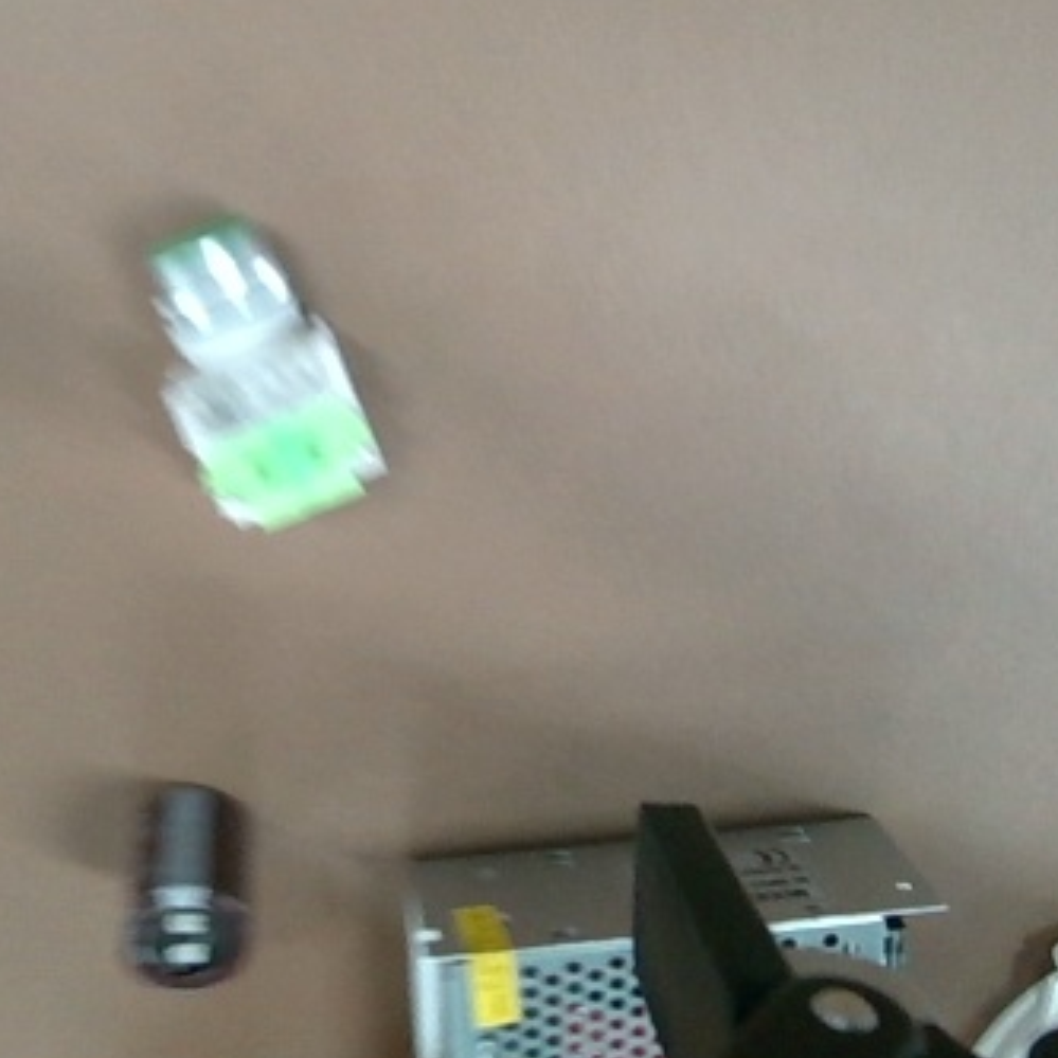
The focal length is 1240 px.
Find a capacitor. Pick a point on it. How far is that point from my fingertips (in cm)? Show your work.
Where the fingertips would meet: pixel (272, 873), depth: about 16.4 cm
Capacitor: pixel (185, 881), depth: about 27.6 cm
Forward = object depth - fingertip depth = 27.6 - 16.4 = 11.2 cm
Right of the fingertips: about -2.7 cm
Down from the fingertips: about 4.4 cm
Distance = sqrt(forward^2 + right^2 + down^2) = sqrt(11.2^2 + (-2.7)^2 + 4.4^2) = 12.3 cm
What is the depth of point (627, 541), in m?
0.306
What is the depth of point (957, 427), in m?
0.304
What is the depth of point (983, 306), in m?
0.296
